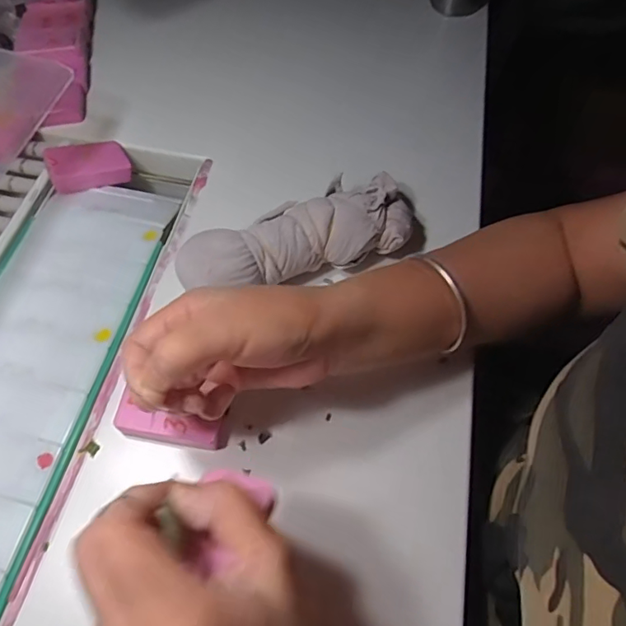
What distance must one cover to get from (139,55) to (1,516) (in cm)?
65.5

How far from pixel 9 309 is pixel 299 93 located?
0.651m

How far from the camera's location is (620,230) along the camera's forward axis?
0.318 metres

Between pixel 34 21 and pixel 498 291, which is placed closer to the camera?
pixel 498 291

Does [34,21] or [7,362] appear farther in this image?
[34,21]

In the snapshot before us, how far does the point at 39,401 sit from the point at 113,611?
214 millimetres

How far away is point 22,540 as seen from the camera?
32.4 centimetres

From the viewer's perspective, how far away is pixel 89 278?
40.6 centimetres

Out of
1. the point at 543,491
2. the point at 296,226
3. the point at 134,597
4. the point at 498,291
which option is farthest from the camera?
the point at 296,226

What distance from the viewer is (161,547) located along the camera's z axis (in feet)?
0.653

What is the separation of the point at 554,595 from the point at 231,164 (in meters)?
0.857

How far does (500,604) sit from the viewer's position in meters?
0.357

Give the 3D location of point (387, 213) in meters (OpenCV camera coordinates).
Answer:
(0.057, -0.079, 0.409)

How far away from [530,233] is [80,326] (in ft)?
1.084

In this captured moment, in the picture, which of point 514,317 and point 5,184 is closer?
point 514,317

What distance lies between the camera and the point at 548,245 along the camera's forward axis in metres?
0.343

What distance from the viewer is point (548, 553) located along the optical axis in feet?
0.883

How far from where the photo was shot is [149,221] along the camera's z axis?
437 millimetres

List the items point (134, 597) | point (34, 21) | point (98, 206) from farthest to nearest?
point (34, 21)
point (98, 206)
point (134, 597)

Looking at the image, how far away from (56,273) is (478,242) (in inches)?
12.71

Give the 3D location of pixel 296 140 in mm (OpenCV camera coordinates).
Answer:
(-34, -329, 963)

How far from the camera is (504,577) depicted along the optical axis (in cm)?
35.7

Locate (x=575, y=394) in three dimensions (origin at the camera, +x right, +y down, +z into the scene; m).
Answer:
(0.135, 0.041, 0.287)
